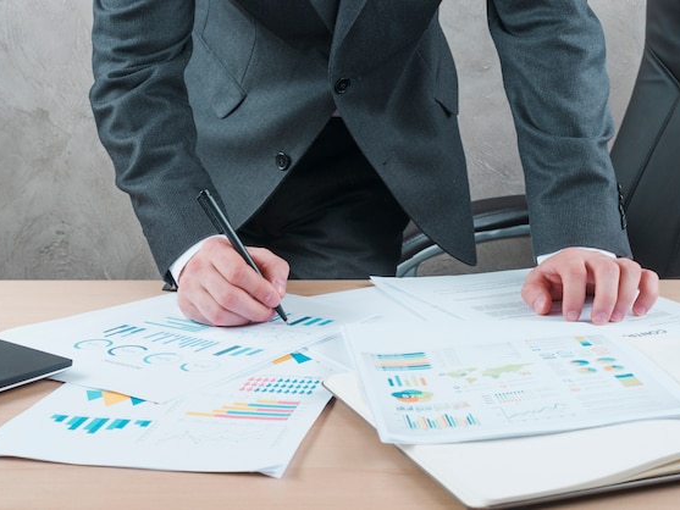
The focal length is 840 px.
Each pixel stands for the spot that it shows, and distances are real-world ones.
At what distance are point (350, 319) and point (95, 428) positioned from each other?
347mm

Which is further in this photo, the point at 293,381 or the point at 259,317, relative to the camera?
the point at 259,317

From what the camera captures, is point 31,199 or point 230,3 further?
point 31,199

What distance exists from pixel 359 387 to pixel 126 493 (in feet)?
0.67

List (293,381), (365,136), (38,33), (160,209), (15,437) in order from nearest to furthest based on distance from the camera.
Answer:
(15,437) → (293,381) → (160,209) → (365,136) → (38,33)

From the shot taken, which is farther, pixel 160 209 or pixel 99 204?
pixel 99 204

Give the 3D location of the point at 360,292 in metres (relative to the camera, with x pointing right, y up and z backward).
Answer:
(0.03, -0.05, -1.03)

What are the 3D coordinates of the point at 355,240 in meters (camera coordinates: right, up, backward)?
(0.03, 0.02, -1.42)

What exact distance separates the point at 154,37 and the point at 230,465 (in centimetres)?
74

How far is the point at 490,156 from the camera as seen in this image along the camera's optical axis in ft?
6.42

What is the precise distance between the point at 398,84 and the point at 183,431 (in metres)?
0.82

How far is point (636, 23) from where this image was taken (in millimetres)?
1862

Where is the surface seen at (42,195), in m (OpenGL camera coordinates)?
(-0.73, 0.14, -2.06)

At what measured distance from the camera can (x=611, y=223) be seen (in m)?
1.02

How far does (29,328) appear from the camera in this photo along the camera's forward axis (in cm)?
86

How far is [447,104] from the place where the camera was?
1.36 metres

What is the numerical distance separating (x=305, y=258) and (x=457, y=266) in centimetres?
72

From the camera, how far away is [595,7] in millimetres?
1853

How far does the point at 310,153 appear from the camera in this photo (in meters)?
1.36

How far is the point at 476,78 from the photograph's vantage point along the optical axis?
1902 millimetres

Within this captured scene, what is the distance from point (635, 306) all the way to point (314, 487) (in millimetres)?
497

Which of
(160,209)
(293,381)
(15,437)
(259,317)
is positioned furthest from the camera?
(160,209)

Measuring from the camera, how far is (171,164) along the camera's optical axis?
105 centimetres
